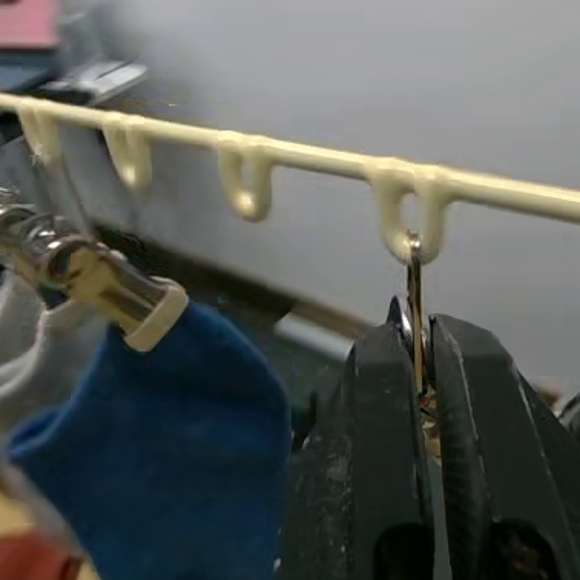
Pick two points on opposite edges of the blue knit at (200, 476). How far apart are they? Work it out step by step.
Physical span ≈ 8.9 cm
Edges: (90, 558), (289, 411)
Apparent span = √((289 − 90)² + (558 − 411)²) = 247 px
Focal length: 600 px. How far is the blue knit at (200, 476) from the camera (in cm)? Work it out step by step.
Distance from the camera = focal length × physical span ÷ apparent span = 600 × 8.9 ÷ 247 = 21.6 cm
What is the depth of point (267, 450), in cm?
21.8
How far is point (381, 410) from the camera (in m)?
0.07
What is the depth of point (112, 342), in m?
0.18
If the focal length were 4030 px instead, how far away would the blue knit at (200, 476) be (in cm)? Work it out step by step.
Distance from the camera = focal length × physical span ÷ apparent span = 4030 × 8.9 ÷ 247 = 145.2 cm
